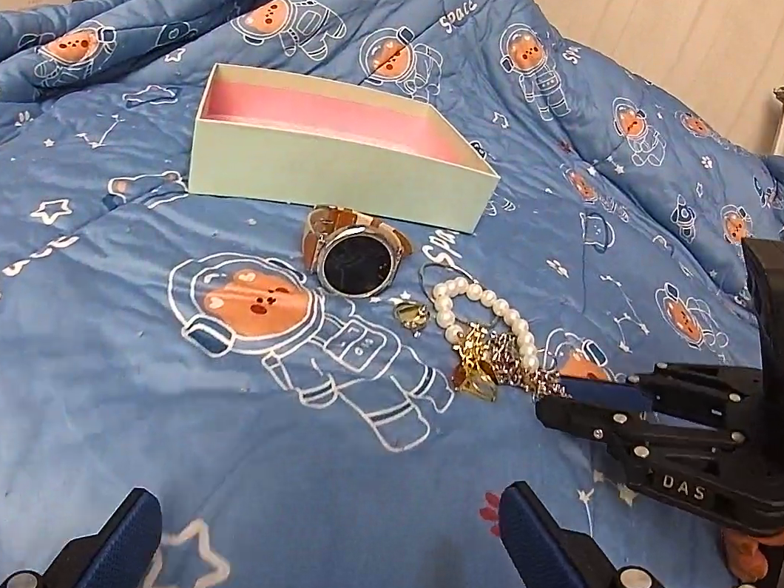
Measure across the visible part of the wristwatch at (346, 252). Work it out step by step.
True size ≈ 5.1 cm
Opposite edges: (303, 238), (397, 269)
Apparent size = √((397 - 303)² + (269 - 238)²) = 99 px
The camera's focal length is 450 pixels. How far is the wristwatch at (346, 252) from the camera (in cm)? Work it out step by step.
Distance from the camera = focal length × true size / apparent size = 450 × 5.1 / 99 = 23.2 cm
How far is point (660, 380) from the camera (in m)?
0.201
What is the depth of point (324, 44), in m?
0.389
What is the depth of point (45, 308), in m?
0.155
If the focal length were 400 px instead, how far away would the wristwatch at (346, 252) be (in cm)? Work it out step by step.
Distance from the camera = focal length × true size / apparent size = 400 × 5.1 / 99 = 20.6 cm
